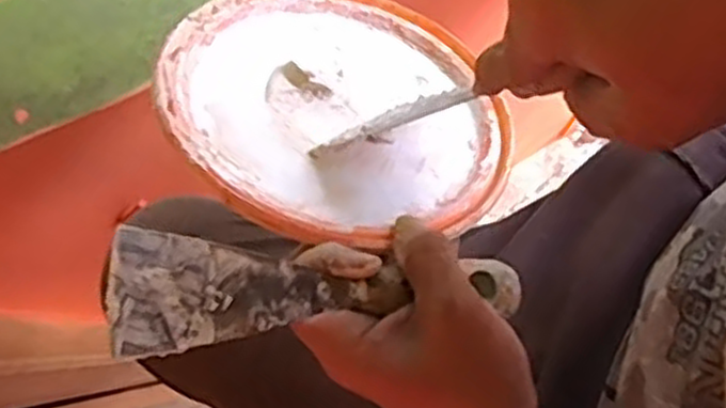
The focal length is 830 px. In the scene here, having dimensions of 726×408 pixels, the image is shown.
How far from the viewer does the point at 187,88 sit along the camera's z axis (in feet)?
1.296

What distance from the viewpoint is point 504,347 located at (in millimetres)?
336

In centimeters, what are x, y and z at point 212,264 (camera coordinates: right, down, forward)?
(-5.7, 2.3, 32.2)

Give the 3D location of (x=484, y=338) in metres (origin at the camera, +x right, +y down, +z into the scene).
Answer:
(0.048, 0.053, 0.330)

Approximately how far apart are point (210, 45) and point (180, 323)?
0.165m

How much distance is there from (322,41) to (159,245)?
17.8 centimetres

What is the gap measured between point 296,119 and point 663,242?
0.657 ft

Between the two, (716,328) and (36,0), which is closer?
(716,328)

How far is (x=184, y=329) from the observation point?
314mm

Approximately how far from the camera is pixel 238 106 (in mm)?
403

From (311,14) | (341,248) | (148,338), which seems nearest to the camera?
(148,338)

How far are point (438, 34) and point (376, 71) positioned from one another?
0.047 meters

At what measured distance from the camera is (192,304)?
1.038 feet

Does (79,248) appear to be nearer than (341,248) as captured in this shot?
No

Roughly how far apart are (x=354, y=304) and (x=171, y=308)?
2.89 inches

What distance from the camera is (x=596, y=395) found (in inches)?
16.23

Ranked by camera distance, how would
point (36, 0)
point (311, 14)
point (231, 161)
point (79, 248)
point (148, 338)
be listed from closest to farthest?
point (148, 338)
point (231, 161)
point (311, 14)
point (36, 0)
point (79, 248)

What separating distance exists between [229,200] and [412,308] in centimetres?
9.1

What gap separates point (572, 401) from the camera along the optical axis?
415 millimetres

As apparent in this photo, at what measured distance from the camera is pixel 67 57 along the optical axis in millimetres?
531

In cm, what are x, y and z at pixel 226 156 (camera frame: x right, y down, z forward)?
(-6.2, -2.2, 38.1)

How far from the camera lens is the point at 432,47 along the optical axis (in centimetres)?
45.9

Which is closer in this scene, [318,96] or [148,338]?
[148,338]
